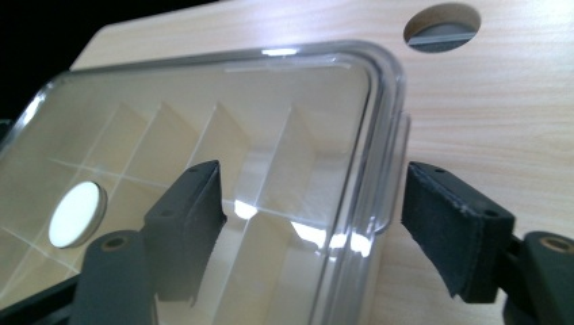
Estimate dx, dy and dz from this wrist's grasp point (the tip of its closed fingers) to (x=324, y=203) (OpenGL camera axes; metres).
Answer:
(0.015, -0.019, -0.071)

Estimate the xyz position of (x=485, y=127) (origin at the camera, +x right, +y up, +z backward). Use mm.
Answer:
(113, 19, -166)

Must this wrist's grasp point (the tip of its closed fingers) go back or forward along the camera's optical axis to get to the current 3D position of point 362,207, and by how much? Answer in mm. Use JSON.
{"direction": "back", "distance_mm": 19}

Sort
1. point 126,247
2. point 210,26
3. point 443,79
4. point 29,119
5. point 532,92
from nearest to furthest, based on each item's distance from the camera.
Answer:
point 126,247, point 532,92, point 443,79, point 29,119, point 210,26

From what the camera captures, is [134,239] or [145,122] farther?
[145,122]

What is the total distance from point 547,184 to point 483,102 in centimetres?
5.7

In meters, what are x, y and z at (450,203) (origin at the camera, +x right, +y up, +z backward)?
(0.042, -0.011, -0.076)

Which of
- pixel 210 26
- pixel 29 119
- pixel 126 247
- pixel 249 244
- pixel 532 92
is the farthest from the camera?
pixel 210 26

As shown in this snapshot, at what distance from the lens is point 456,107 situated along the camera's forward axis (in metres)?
0.178

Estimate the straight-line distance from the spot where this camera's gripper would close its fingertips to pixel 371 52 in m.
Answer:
0.058

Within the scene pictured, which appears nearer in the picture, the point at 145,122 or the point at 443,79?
the point at 443,79

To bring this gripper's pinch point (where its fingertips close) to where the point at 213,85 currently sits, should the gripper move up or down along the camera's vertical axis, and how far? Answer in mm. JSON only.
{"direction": "up", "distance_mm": 53}

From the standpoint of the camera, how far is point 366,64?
116 mm

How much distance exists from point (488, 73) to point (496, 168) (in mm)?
65

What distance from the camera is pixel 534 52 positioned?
0.174 metres

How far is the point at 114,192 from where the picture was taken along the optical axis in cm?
19.8

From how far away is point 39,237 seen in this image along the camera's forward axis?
21.2cm

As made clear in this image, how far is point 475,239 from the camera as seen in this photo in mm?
67

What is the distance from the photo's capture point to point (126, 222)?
20.4cm

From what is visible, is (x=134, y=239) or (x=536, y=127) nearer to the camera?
(x=134, y=239)

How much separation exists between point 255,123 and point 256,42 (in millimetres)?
138

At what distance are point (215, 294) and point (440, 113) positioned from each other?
0.596ft

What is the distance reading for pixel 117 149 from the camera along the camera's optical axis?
9.75 inches

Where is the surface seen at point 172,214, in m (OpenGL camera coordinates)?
(-0.027, -0.012, -0.069)

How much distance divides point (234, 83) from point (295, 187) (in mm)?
71

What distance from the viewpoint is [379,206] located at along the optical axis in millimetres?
92

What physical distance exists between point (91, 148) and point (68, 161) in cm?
2.2
